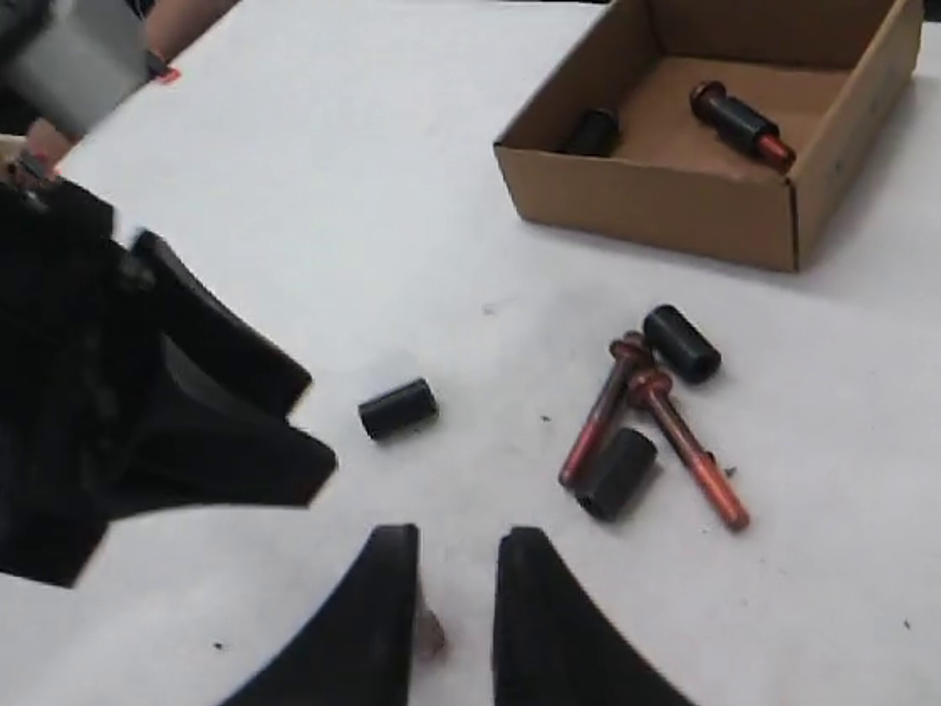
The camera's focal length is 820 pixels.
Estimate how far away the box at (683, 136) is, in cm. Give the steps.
Physical size ≈ 18.0 cm
Endpoints: (499, 136), (876, 136)
Apparent size = 876 - 499 = 377 px
Depth = focal length * physical size / apparent size = 820 * 18.0 / 377 = 39.2 cm
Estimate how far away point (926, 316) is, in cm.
33.4
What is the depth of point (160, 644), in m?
0.368
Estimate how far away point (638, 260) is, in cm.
40.9
